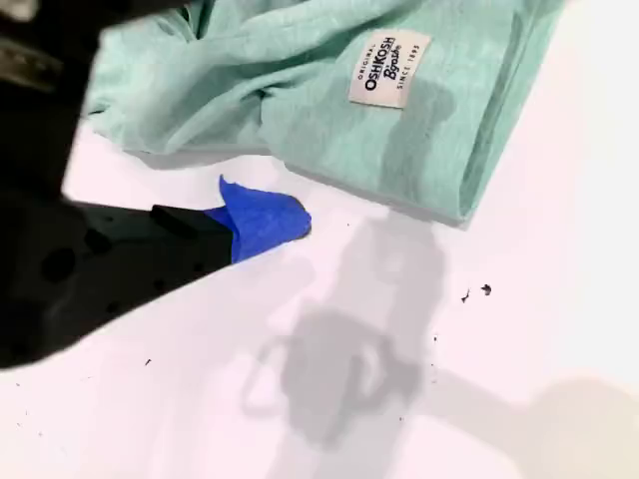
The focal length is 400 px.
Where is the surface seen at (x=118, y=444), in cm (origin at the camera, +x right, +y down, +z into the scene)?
(-11.2, 11.0, 21.4)

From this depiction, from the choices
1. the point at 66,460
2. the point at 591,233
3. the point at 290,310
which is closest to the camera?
the point at 591,233

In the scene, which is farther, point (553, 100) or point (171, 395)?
point (171, 395)

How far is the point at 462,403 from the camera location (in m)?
0.119

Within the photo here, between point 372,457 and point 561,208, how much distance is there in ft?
0.326

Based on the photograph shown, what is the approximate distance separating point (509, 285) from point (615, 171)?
0.043m

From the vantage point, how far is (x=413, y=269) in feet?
0.435

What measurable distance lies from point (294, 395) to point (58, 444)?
198 mm

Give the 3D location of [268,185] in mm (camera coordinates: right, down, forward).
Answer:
(-24, -27, 175)

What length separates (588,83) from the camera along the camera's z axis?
0.378ft

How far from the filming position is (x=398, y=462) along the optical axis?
5.01 inches

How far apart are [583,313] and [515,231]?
1.15 inches

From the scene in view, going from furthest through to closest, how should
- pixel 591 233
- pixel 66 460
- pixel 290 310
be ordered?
1. pixel 66 460
2. pixel 290 310
3. pixel 591 233

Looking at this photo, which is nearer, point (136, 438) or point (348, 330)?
point (348, 330)

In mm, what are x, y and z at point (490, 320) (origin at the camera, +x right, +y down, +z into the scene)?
(51, 23, 119)

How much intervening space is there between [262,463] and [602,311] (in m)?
0.131

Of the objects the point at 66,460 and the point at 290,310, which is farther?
the point at 66,460

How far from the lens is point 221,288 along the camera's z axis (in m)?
0.184

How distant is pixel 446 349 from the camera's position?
0.404 feet

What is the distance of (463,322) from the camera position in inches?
4.82

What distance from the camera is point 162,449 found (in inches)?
7.54

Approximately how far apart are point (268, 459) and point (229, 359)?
0.145 ft

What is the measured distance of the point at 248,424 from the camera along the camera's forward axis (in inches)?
6.40
